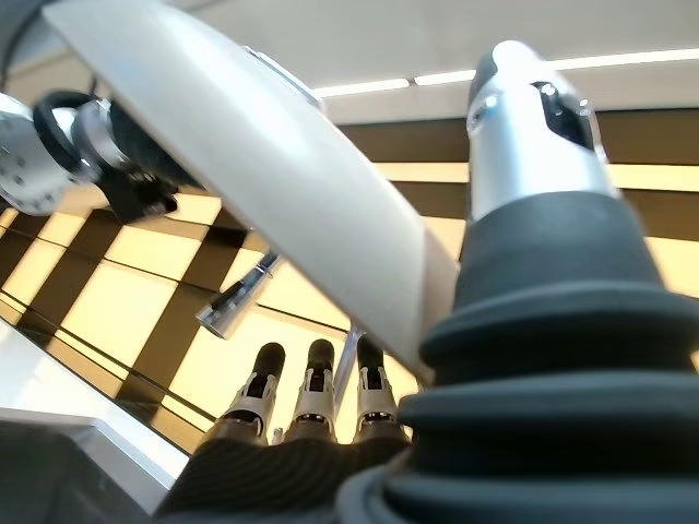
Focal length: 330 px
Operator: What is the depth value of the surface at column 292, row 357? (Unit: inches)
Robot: 25.5 inches
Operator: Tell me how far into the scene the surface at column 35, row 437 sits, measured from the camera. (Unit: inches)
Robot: 18.9 inches
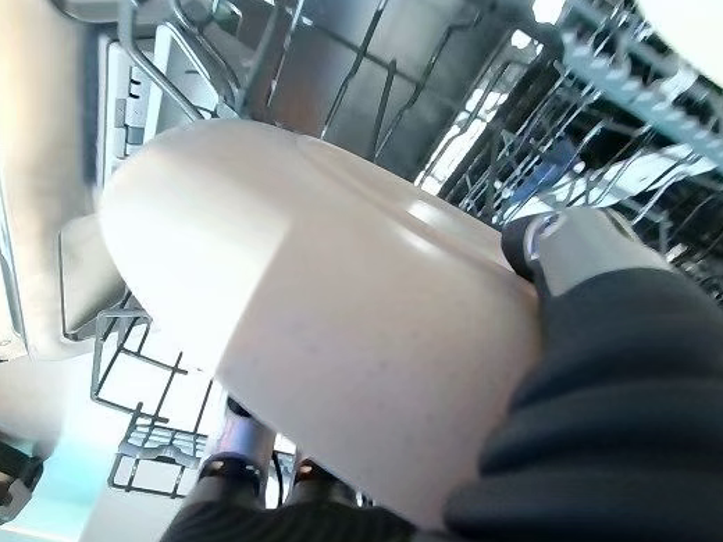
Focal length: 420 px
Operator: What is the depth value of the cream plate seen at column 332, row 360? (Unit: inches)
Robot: 3.1 inches
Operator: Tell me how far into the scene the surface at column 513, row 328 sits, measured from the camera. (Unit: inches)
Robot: 3.1 inches
